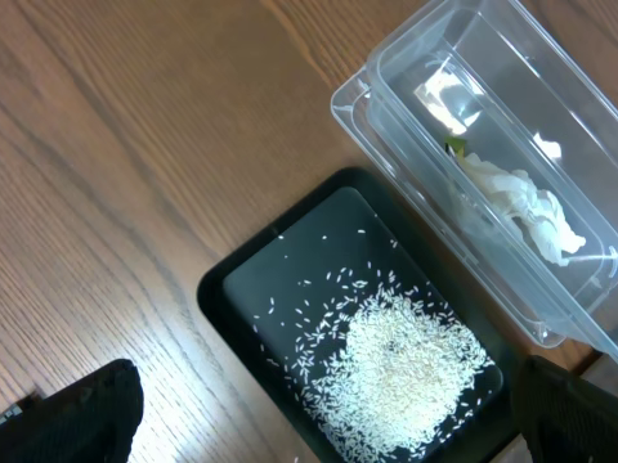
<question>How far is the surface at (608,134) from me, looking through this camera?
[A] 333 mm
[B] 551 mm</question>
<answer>A</answer>
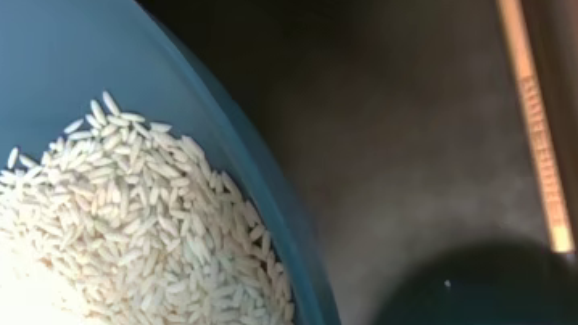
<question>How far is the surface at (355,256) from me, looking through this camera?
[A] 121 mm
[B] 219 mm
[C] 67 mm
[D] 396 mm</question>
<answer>B</answer>
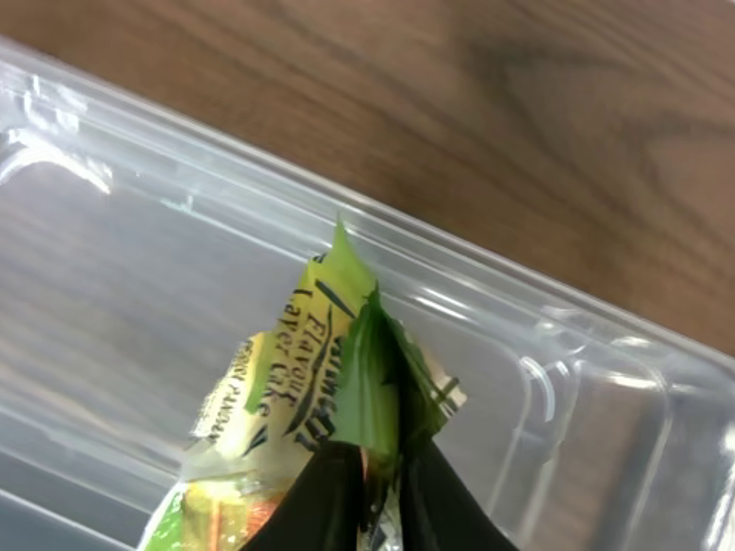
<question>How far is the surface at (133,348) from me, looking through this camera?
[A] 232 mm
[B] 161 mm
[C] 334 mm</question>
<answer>A</answer>
